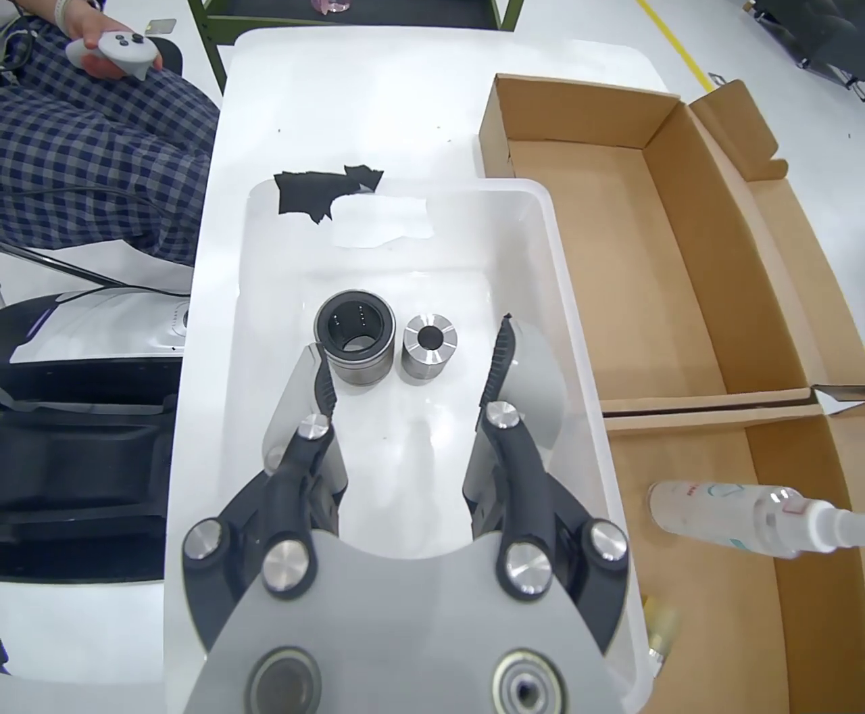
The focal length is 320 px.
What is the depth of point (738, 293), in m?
0.269
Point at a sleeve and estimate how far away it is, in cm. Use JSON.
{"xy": [429, 345], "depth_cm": 22.8}
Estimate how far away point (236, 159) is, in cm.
32.4
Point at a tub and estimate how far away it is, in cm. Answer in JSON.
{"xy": [404, 283], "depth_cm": 29.0}
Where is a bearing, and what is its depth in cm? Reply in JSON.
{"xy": [354, 336], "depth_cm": 24.0}
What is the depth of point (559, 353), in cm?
19.4
